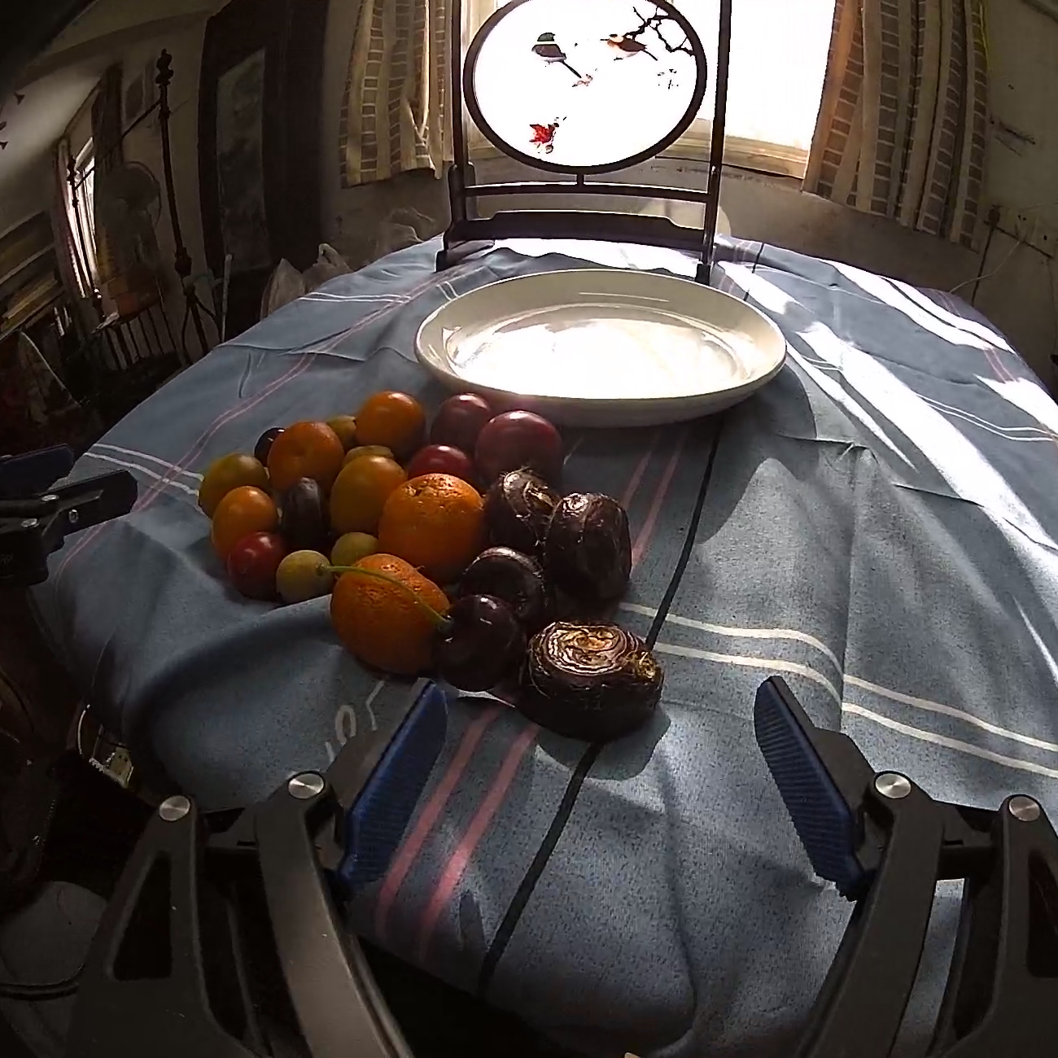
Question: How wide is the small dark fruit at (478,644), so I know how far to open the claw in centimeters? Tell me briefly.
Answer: Close to 2.7 centimetres.

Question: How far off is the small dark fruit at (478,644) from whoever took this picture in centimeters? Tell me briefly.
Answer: Roughly 14.4 centimetres from the viewpoint.

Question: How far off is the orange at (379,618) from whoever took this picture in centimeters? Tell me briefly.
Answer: 14.5 centimetres from the camera.

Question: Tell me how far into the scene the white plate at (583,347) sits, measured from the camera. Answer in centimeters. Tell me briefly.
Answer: Roughly 35.0 centimetres from the viewpoint.

